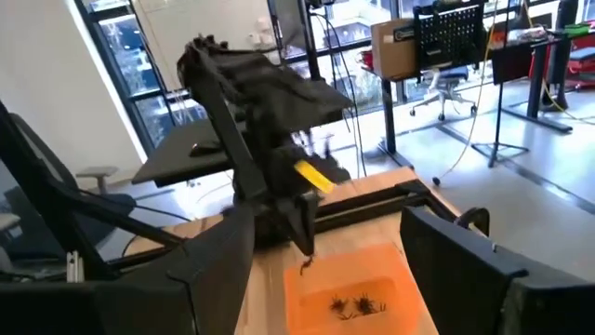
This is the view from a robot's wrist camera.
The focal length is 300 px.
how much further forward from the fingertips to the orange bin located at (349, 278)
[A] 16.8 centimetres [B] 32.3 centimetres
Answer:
B
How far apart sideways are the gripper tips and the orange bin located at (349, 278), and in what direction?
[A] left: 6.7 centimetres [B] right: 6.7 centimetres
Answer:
B
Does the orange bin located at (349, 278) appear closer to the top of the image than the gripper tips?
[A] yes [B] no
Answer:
B
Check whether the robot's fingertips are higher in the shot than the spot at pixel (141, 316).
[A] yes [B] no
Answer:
A
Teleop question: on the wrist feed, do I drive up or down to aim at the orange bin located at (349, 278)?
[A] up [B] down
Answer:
B
